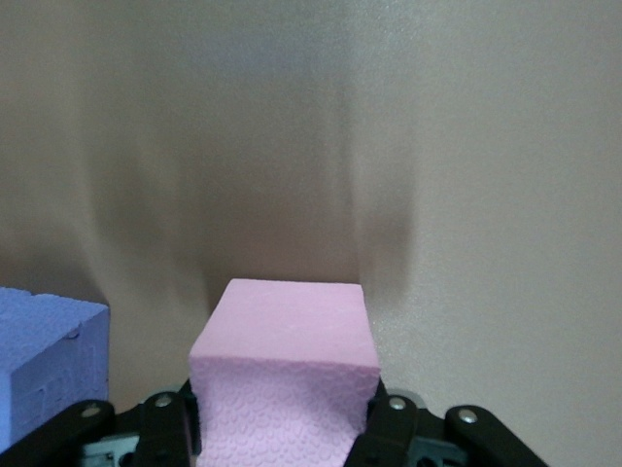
* **point (480, 352) or the purple-blue cube at pixel (44, 365) in front:** the purple-blue cube at pixel (44, 365)
* **farther from camera (the pink block at pixel (285, 376) vs point (49, 320)):** point (49, 320)
* **point (447, 83) depth value:** 15 cm
* **more distant of point (256, 183) / point (155, 425):** point (256, 183)
* **range to point (264, 179):** 17 cm
